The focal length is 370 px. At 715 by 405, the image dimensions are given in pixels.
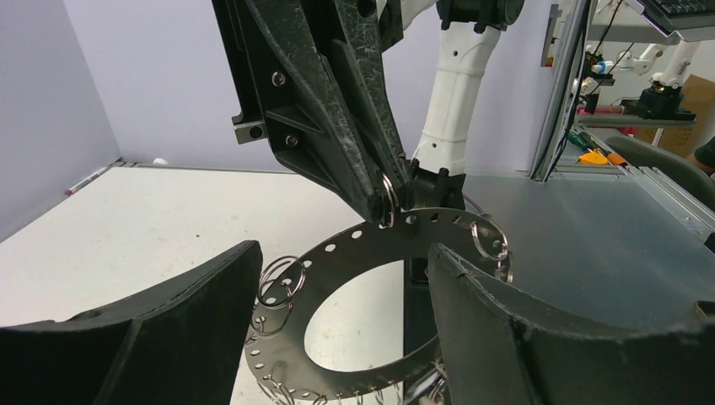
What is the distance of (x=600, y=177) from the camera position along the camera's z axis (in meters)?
0.824

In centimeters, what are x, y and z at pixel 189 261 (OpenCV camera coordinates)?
(-27.0, 8.8, 59.2)

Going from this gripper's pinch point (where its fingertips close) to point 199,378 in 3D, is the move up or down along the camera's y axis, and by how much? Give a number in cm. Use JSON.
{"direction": "down", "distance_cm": 2.7}

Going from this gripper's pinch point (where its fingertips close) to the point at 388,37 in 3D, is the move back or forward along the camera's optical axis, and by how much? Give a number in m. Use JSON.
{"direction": "forward", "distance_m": 0.127}

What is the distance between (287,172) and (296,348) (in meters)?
0.711

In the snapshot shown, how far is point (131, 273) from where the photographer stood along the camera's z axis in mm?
567

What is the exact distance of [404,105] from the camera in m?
0.802

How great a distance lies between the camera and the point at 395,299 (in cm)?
52.1

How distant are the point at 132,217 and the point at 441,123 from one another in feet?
1.971

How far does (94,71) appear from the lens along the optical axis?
842 mm

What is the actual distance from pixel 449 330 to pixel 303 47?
4.36 inches

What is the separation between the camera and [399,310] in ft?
1.648

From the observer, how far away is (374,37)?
144 mm

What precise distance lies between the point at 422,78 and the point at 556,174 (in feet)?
1.270

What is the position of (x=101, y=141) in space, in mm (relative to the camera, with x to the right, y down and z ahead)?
(-627, -162, 892)

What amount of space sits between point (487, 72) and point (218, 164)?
673 mm

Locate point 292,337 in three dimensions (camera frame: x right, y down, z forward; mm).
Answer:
(-29, 60, 168)

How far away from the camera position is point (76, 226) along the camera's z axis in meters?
0.674

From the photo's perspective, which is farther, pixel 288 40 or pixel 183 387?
pixel 288 40

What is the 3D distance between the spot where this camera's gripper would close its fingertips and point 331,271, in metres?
0.014

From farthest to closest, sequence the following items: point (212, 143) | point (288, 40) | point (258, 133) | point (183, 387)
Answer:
point (212, 143)
point (258, 133)
point (288, 40)
point (183, 387)

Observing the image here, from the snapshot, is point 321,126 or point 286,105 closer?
point 321,126

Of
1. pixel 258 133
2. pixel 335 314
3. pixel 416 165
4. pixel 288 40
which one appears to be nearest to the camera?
pixel 288 40

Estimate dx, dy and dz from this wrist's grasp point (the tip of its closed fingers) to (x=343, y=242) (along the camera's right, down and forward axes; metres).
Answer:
(0.000, -0.002, 0.001)

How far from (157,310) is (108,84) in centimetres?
99.9

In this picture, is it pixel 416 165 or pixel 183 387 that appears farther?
pixel 416 165

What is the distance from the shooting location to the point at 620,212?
704mm
